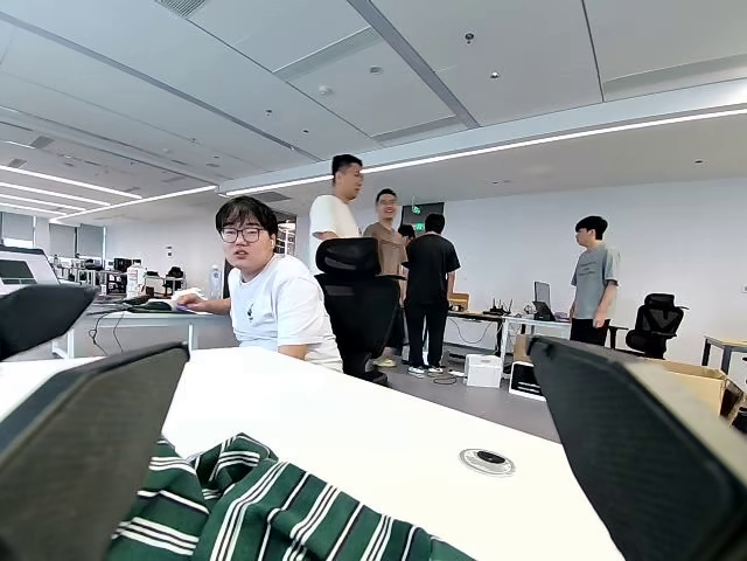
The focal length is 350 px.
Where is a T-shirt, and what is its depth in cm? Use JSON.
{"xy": [278, 310], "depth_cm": 109.3}
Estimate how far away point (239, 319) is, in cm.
116.3
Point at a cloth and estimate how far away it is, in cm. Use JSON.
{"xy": [227, 503], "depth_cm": 23.3}
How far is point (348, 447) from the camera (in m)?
0.39
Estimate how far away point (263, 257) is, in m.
1.13
